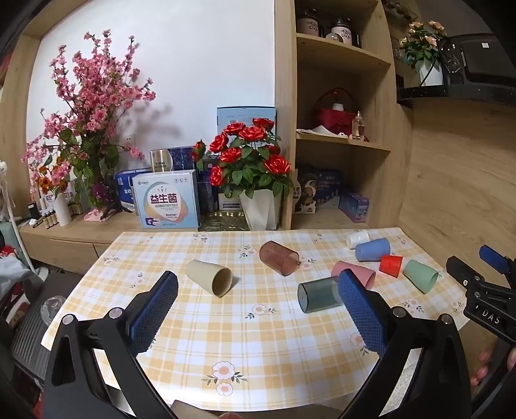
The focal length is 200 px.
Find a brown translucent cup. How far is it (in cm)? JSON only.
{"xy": [274, 255], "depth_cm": 50.7}
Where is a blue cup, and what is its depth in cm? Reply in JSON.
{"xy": [371, 250], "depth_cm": 52.6}
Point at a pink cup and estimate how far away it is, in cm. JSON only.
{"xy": [366, 275], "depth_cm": 39.3}
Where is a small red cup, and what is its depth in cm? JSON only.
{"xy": [389, 264], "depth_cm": 46.5}
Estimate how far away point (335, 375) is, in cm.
23.9
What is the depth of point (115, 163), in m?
0.921
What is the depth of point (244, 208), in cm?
75.4
